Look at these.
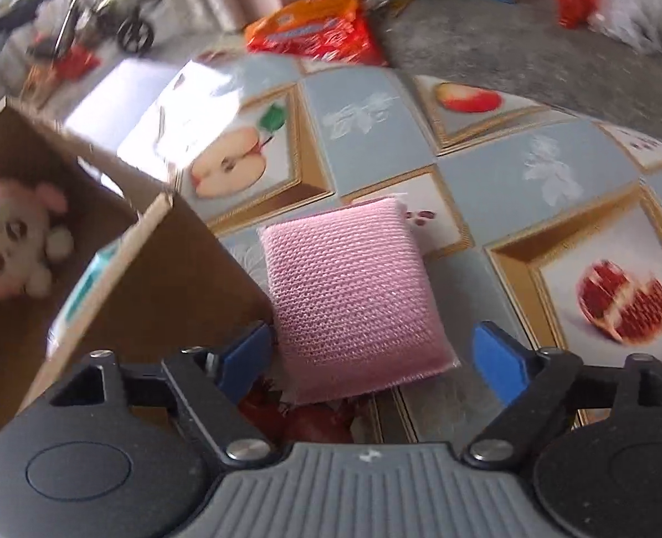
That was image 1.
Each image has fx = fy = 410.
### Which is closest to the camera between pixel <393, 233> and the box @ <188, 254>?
The box @ <188, 254>

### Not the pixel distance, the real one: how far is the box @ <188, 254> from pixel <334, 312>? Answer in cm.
8.5 centimetres

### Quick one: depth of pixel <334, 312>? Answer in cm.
21.8 centimetres

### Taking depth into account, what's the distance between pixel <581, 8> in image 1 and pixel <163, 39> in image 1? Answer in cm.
176.3 centimetres

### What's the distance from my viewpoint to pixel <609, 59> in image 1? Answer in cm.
97.4 centimetres

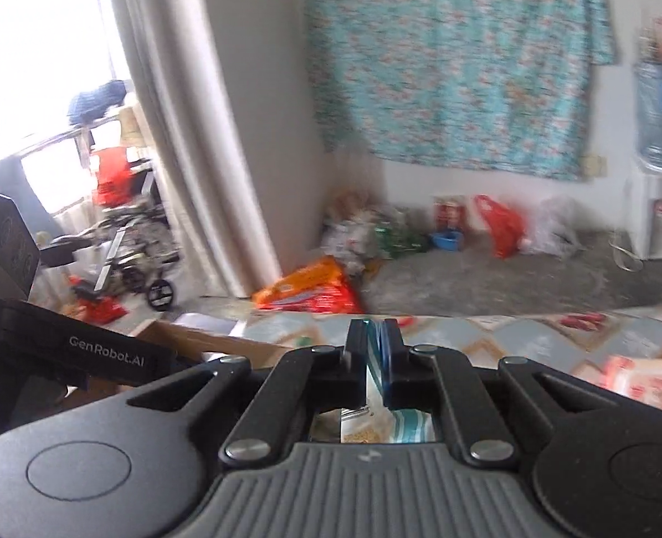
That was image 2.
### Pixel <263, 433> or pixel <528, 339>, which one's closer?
Pixel <263, 433>

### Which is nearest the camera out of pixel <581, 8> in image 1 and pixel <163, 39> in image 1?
Pixel <581, 8> in image 1

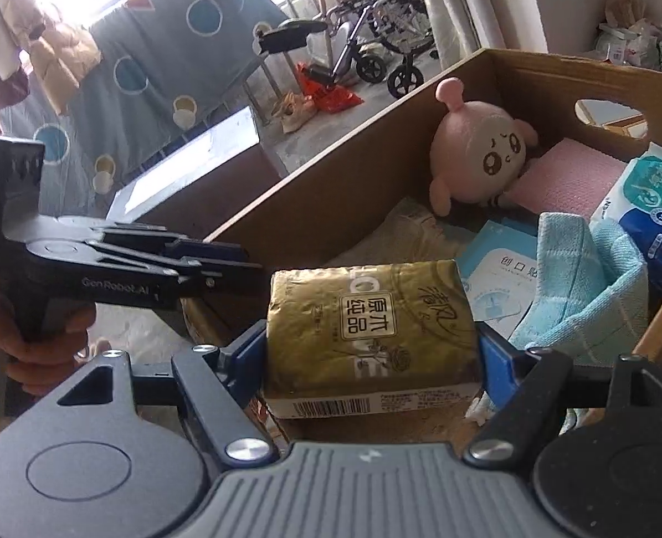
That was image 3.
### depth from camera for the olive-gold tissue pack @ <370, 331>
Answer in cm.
12.2 centimetres

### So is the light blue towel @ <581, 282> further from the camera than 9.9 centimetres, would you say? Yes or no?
Yes

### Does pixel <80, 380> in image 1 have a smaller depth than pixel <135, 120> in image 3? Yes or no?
Yes

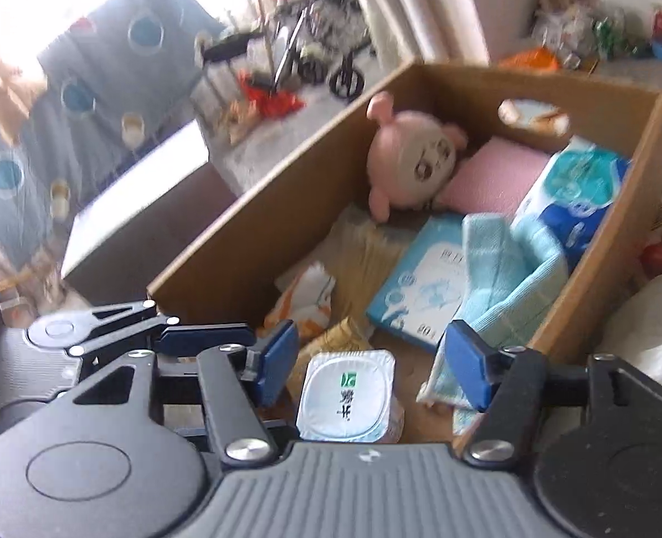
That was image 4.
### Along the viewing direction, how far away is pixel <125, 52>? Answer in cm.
189.7 centimetres

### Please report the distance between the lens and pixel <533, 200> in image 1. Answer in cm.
26.5 centimetres

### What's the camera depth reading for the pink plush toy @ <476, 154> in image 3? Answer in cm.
35.0 centimetres

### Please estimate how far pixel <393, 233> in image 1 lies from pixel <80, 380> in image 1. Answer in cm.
18.2 centimetres

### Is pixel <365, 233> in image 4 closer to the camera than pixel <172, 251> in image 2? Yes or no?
Yes

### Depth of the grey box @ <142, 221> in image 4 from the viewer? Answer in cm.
112.4 centimetres

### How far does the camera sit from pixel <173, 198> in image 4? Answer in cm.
113.2 centimetres

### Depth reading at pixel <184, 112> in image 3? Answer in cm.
214.3 centimetres

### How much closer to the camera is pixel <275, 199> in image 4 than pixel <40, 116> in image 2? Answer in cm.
187.3 centimetres

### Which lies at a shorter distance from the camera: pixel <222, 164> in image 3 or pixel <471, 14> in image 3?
Pixel <222, 164> in image 3

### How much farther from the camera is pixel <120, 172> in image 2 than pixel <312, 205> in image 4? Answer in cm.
177.6 centimetres

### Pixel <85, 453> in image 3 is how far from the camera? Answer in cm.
5.4 centimetres

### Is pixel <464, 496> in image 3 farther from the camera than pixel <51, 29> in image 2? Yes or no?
No

